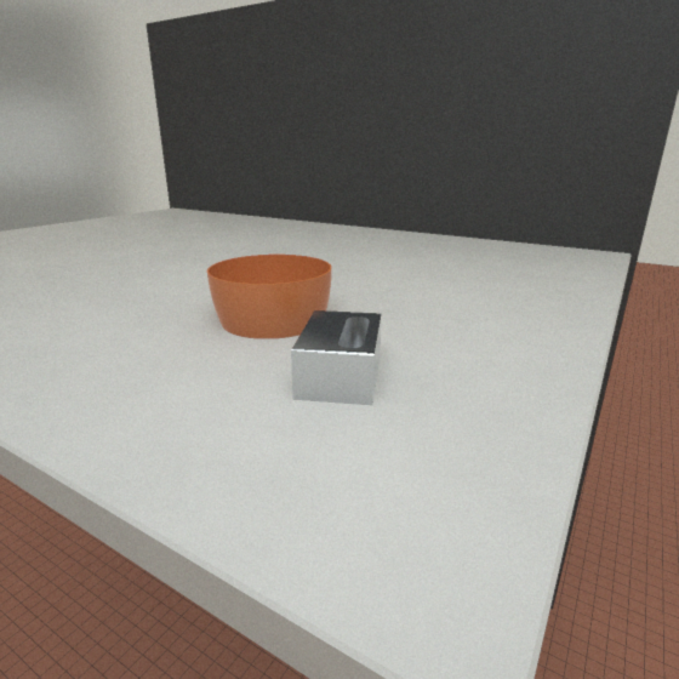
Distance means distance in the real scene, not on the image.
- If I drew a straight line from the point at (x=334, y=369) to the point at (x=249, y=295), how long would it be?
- 12.8 cm
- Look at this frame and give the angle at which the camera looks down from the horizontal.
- 22 deg
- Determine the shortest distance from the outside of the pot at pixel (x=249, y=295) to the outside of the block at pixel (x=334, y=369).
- 3.3 cm
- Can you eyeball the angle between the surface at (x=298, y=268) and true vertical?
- 5 deg
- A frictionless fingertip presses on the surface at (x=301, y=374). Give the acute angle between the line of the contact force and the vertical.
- 90 deg
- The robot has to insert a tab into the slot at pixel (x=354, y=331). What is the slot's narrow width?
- 1.7 cm
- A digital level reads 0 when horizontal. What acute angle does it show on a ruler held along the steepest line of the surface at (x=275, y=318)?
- 79 deg
